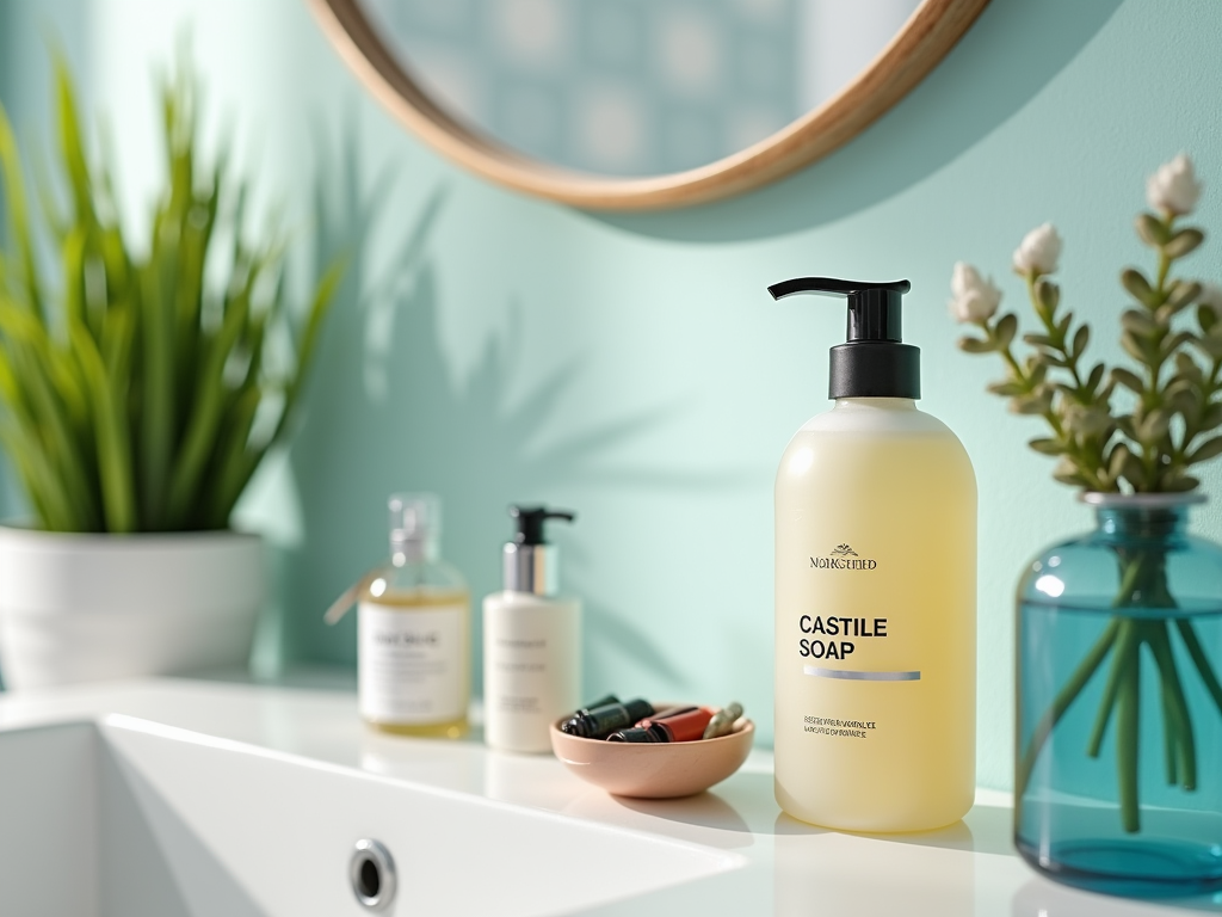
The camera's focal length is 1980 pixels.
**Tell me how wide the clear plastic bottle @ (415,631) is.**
Roughly 5.6 cm.

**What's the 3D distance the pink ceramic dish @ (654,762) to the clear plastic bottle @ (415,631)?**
Roughly 19.6 cm.

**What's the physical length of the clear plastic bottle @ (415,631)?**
Roughly 12.0 cm.

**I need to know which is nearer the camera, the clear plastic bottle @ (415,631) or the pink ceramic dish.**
The pink ceramic dish.

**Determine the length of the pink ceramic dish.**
Roughly 7.8 cm.

